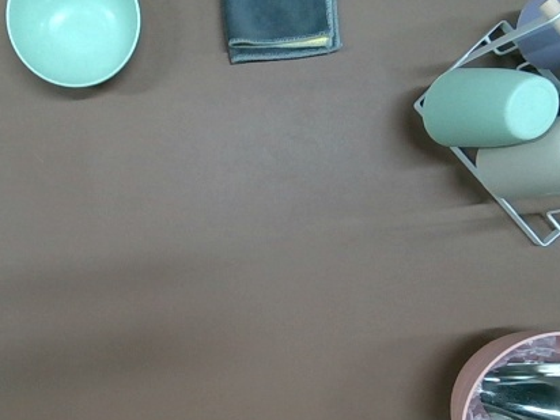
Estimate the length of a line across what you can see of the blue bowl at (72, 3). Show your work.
True size ~ 13.5 cm
Opposite edges: (7, 18), (139, 18)
Size in the image = 139 - 7 = 132 px
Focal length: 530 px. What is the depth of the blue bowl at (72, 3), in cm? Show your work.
Depth = focal length * true size / size in the image = 530 * 13.5 / 132 = 54.2 cm
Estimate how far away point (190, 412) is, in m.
0.635
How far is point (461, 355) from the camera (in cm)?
62.8
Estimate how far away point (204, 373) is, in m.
0.629
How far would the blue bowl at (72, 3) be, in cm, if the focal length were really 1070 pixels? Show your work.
Depth = focal length * true size / size in the image = 1070 * 13.5 / 132 = 109.4 cm
